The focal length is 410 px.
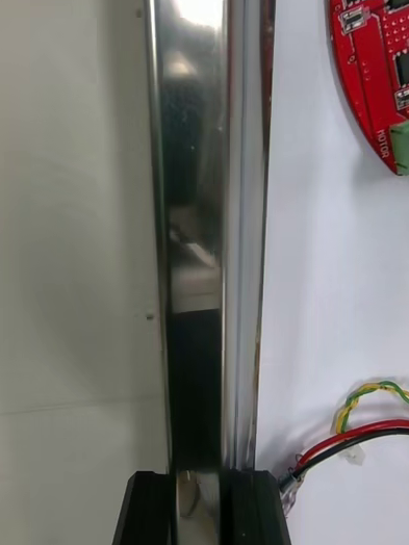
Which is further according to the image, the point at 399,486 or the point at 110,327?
the point at 399,486

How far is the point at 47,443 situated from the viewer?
0.370 ft

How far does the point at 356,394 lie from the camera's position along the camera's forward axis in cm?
11.6

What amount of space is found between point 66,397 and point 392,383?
3.57 inches

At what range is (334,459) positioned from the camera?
126mm

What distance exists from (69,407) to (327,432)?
0.074 metres

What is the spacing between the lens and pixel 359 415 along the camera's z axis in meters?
0.119

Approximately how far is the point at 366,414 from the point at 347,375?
17 millimetres

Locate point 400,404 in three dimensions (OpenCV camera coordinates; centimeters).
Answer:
(5.8, 3.9, 11.9)

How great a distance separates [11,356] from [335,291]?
0.083 metres

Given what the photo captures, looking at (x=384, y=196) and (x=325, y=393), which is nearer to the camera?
(x=384, y=196)

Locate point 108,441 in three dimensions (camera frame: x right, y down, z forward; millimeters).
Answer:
(-27, 48, 115)

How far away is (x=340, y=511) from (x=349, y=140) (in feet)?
0.391

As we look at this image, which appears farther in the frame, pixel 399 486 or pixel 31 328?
pixel 399 486

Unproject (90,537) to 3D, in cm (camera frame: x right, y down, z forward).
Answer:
(-3.7, 8.5, 12.8)

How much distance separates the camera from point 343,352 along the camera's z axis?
0.110 metres

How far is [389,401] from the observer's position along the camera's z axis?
0.391ft

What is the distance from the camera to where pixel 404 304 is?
0.106 m

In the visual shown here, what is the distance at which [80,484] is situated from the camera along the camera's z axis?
11.9cm

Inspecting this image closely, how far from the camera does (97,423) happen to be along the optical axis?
0.112 meters

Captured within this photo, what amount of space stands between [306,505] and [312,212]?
0.324ft
